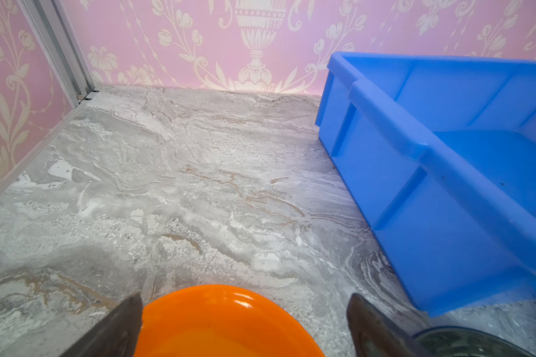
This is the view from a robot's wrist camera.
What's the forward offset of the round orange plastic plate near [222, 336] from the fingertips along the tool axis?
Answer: 1.5 centimeters
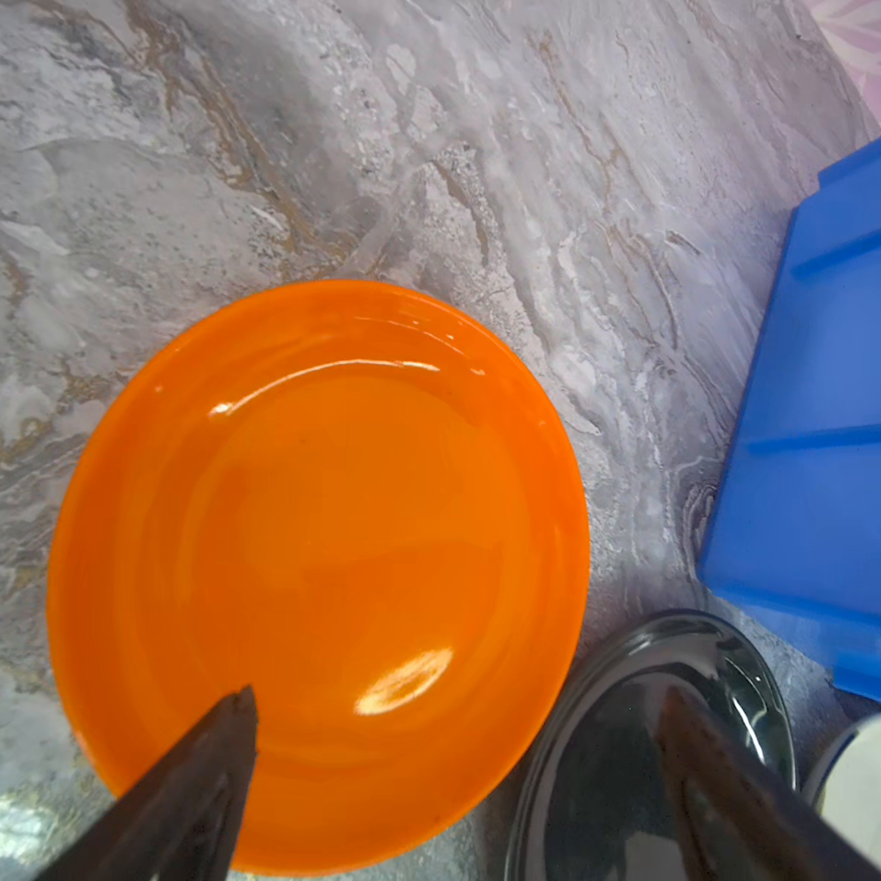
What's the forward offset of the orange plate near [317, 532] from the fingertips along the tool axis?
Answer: 5.1 centimeters
